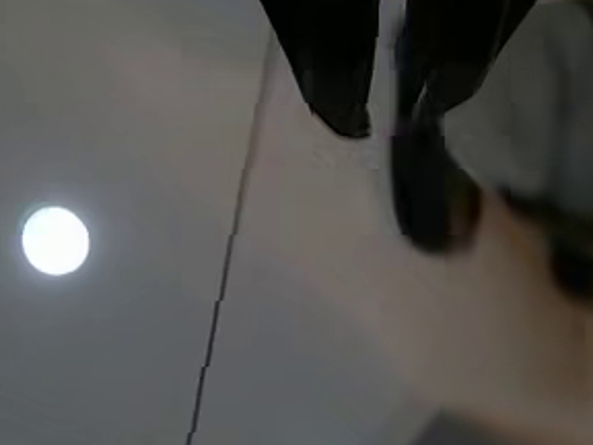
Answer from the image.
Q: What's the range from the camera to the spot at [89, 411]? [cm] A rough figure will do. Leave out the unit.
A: 60
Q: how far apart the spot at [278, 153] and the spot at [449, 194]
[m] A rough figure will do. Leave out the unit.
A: 0.13
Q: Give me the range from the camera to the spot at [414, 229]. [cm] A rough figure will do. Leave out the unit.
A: 62
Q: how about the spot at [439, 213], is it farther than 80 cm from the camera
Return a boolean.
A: False
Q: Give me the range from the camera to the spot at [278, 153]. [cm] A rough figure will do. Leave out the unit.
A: 62
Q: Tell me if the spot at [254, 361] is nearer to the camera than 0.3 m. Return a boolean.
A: False
